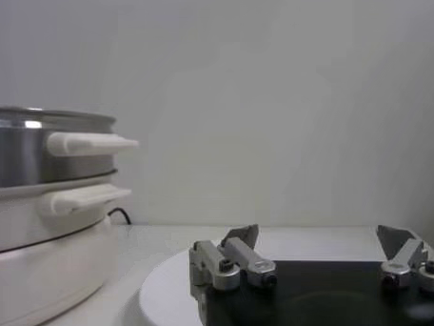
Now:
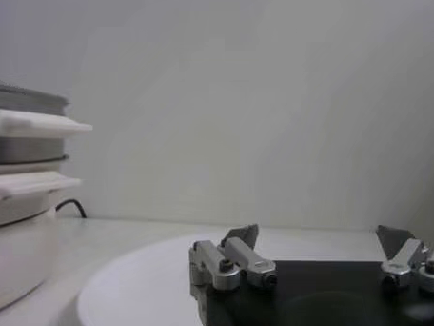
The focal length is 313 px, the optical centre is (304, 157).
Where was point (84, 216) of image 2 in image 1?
[129, 223]
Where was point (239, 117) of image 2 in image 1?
[265, 122]
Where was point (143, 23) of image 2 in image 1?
[171, 39]
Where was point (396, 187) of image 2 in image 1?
[423, 180]
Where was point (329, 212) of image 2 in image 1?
[358, 208]
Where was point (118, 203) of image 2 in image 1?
[158, 209]
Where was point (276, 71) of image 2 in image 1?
[298, 74]
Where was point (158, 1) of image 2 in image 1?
[183, 17]
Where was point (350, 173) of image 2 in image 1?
[376, 169]
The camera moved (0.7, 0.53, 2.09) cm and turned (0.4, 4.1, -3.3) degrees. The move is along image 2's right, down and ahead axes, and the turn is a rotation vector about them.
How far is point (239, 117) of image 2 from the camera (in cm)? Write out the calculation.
Match in image 1: (265, 122)
Lens distortion: small
Corrected for the turn = (265, 122) rotated by (-0.4, -4.1, 3.3) degrees = (244, 121)
Shift in x = 244 - 239 = 5 px, too small to triangulate
Depth ≈ 65.9 cm
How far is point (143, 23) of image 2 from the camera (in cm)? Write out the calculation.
Match in image 1: (171, 39)
Lens distortion: small
Corrected for the turn = (171, 39) rotated by (-0.4, -4.1, 3.3) degrees = (151, 29)
Shift in x = 151 - 143 = 8 px, too small to triangulate
Depth ≈ 63.0 cm
